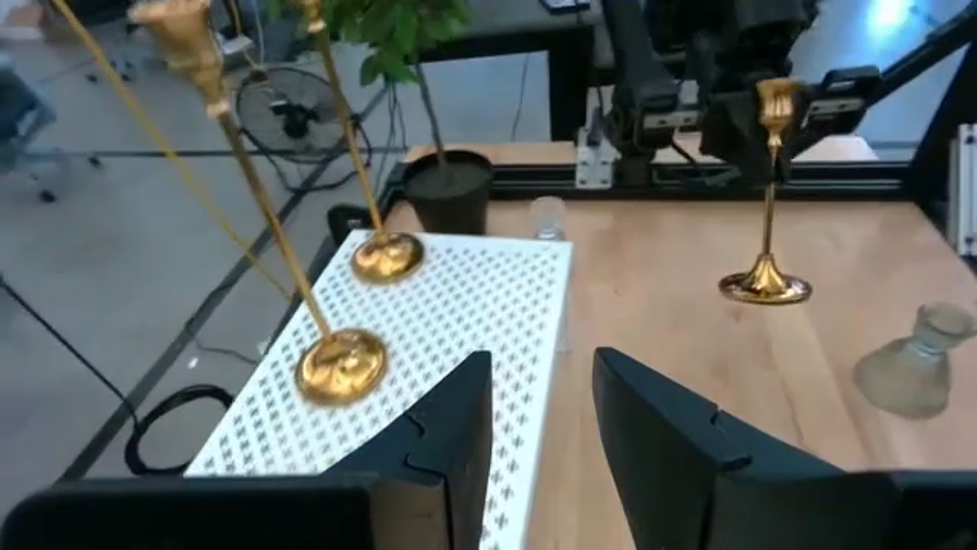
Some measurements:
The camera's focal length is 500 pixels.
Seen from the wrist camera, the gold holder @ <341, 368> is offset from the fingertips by 11.6 centimeters to the left.
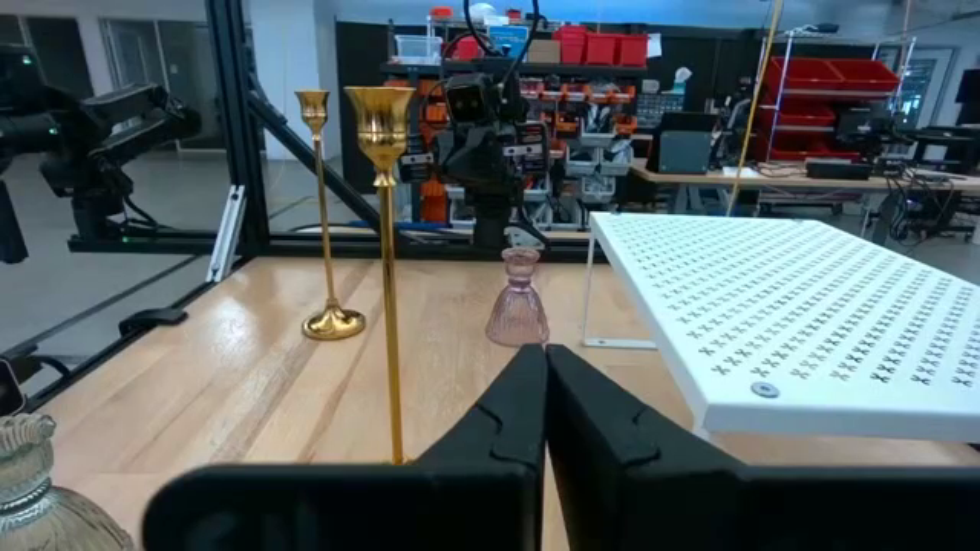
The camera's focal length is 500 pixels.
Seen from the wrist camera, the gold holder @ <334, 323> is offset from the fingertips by 17.7 centimeters to the left.
